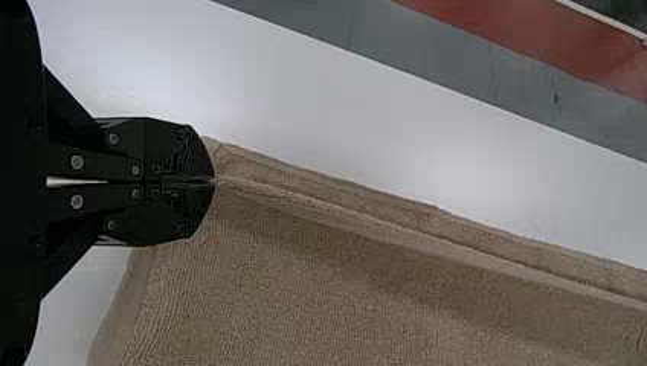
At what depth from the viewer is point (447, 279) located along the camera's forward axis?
26.2cm

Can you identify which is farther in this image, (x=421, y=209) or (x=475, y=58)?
(x=475, y=58)

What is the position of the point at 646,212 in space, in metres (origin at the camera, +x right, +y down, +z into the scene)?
(0.367, 0.035, 0.373)

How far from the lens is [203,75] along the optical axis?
0.948 feet

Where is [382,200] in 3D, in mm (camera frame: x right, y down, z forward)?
(48, 16, 273)

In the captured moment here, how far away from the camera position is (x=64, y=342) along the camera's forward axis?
0.599 ft

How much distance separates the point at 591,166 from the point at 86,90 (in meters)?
0.515

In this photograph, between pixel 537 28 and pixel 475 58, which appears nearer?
pixel 475 58

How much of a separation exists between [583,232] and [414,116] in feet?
0.683

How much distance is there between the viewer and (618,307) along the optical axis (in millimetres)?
292

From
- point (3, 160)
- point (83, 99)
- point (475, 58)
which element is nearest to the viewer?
point (3, 160)

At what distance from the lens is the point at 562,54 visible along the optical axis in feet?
7.092

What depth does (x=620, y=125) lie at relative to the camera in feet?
6.406

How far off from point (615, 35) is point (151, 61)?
339.8cm

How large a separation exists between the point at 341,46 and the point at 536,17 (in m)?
1.641

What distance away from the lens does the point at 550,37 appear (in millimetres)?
2215

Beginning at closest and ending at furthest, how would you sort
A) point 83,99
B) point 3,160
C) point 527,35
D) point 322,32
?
point 3,160 → point 83,99 → point 322,32 → point 527,35

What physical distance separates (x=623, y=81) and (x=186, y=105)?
294.7 centimetres

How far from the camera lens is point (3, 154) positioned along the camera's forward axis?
0.322ft

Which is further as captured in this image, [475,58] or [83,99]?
[475,58]

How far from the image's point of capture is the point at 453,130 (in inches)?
13.61

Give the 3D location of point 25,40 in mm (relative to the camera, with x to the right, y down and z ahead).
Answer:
(-93, -44, 102)

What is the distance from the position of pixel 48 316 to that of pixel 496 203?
35.4cm
